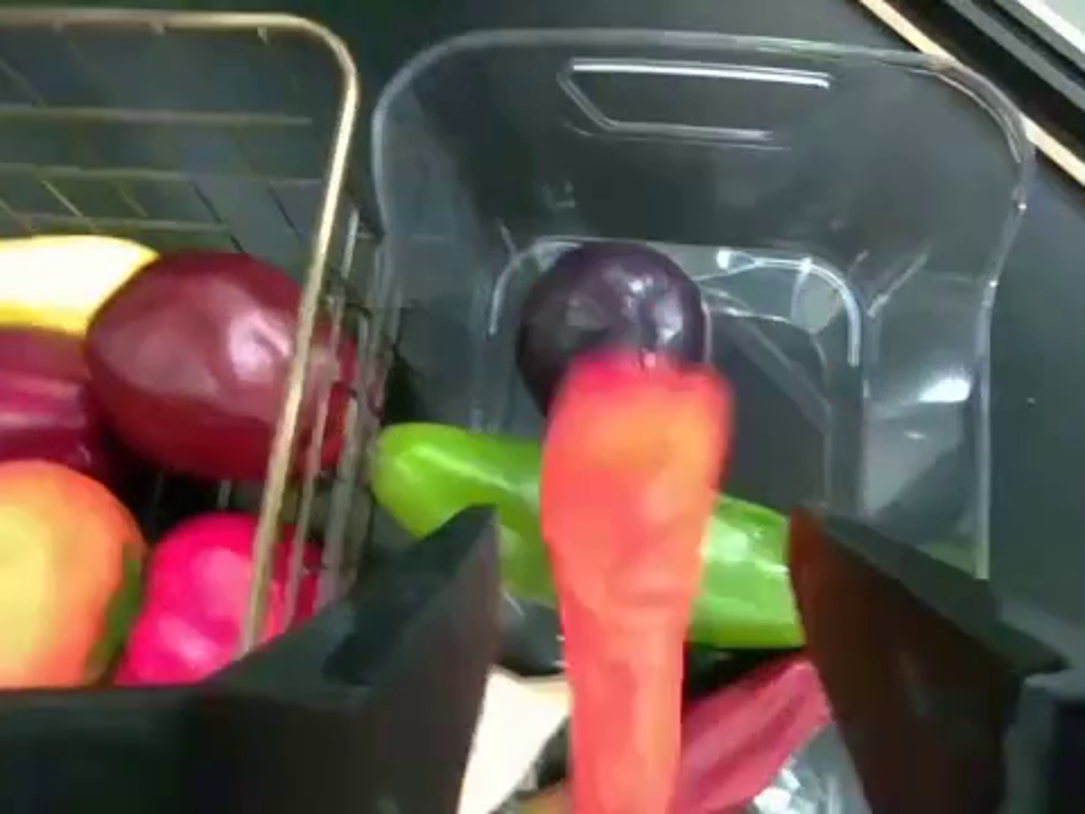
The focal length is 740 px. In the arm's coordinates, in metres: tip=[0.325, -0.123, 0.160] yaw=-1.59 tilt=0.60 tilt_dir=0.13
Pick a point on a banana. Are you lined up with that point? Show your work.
Banana: at (14, 281)
Spot straight below the gripper: (661, 552)
Gap right in the image ≈ -0.234 m
Gap up in the image ≈ 0.098 m
Image right, in the arm's axes = (cos(yaw), sin(yaw)) = (cos(-1.59), sin(-1.59)) = (-0.019, -1.000)
Image up, in the arm's axes = (-sin(yaw), cos(yaw)) = (1.000, -0.019)
Move = gap right × image right + gap up × image up = -0.234 × (-0.019, -1.000) + 0.098 × (1.000, -0.019) = (0.102, 0.232) m
New position = tip + move = (0.325, -0.123) + (0.102, 0.232) = (0.427, 0.109) m
Length of the move = √(0.102² + 0.232²) = 0.253 m
Lined up (within 0.02 m)? 0.253 ≥ 0.02, so no
